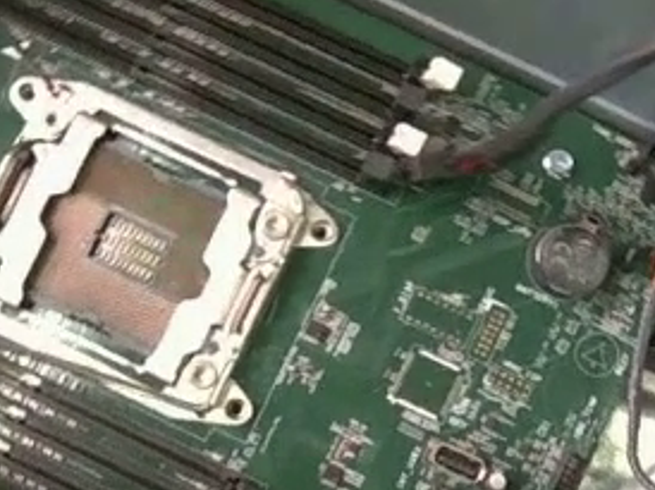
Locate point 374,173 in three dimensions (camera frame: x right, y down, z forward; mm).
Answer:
(12, -18, 255)

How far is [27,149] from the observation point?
27.4 centimetres

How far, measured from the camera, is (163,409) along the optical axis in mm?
262

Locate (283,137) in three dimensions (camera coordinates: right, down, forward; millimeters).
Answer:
(-13, -30, 273)

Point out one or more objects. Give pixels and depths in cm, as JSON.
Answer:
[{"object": "bare silver processor socket", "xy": [130, 242], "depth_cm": 27.0}, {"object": "green motherboard", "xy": [476, 340], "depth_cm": 26.7}]

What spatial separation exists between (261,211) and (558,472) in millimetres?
111

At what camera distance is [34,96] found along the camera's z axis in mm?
280

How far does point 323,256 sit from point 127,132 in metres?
0.066

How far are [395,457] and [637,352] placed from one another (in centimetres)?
7.1

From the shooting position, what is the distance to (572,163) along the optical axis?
0.276 metres

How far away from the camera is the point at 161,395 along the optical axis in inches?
10.26

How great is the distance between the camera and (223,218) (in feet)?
0.875

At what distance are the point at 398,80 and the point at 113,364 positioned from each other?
0.113m

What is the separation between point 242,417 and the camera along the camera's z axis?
0.263 meters

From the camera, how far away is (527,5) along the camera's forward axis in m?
0.243
